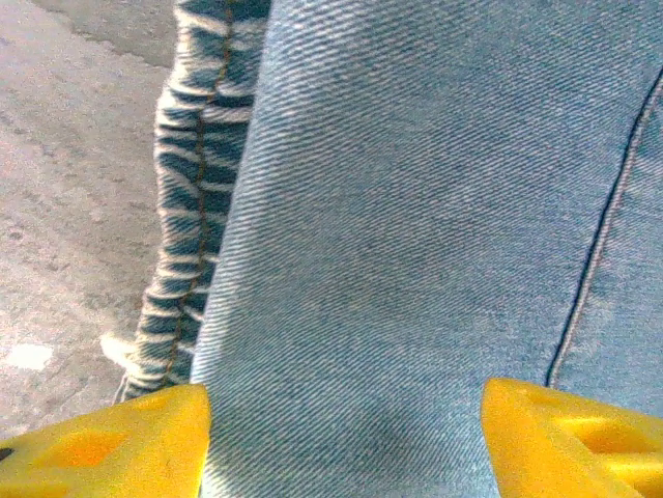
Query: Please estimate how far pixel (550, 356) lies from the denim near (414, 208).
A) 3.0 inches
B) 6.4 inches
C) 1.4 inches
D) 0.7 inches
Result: A
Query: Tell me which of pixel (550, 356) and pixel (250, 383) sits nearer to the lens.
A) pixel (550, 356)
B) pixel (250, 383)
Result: B
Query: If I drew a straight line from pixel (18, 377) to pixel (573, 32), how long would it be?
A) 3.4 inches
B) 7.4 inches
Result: B
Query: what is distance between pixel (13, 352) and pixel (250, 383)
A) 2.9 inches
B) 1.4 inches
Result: A
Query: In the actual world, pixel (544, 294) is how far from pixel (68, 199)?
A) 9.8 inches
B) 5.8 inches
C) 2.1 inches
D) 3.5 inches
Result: B
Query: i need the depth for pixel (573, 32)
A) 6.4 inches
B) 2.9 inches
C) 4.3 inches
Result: C
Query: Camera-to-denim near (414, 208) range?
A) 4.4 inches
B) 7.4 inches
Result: A
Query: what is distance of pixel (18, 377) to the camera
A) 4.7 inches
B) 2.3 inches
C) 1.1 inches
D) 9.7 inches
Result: A
